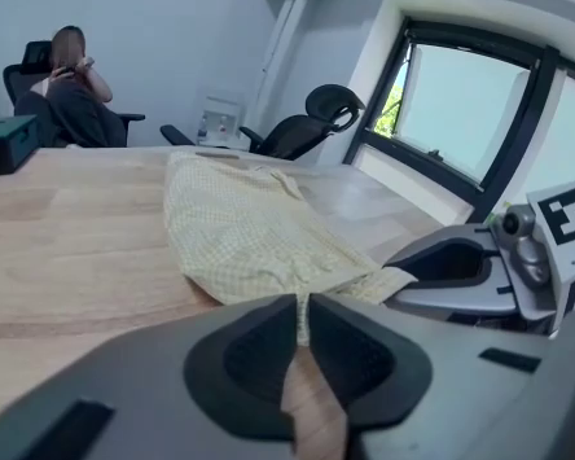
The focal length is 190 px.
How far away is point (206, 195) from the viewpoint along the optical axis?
0.894 ft

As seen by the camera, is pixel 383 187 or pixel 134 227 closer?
pixel 134 227

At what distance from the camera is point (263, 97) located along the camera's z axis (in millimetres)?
1324

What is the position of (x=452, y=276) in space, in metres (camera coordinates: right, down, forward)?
(0.164, 0.053, 0.161)

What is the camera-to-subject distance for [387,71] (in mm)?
917

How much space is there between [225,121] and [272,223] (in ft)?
4.97

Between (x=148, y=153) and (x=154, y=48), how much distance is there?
4.892 ft

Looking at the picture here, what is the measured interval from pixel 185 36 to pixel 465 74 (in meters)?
2.01

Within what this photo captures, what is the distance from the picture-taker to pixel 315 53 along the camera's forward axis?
3.501 feet

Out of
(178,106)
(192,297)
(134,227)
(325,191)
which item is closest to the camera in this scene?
(192,297)

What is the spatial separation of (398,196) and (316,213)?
52.7cm

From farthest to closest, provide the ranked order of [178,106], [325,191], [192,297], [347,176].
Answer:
1. [178,106]
2. [347,176]
3. [325,191]
4. [192,297]

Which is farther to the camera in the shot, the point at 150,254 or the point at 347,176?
the point at 347,176

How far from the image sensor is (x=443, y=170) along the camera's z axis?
2.794ft

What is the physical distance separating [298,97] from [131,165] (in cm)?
135.4

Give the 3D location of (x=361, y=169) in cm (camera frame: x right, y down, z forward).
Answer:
(53.7, -43.1, 129.8)

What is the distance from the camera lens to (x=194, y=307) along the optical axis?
171 millimetres

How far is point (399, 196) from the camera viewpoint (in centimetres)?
72.1

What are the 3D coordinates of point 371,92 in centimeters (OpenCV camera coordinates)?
(53.6, -87.3, 99.9)

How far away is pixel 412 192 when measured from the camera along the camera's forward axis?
1046mm

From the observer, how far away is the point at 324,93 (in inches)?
20.98

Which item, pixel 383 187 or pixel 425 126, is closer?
pixel 383 187

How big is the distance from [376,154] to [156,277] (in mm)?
1351
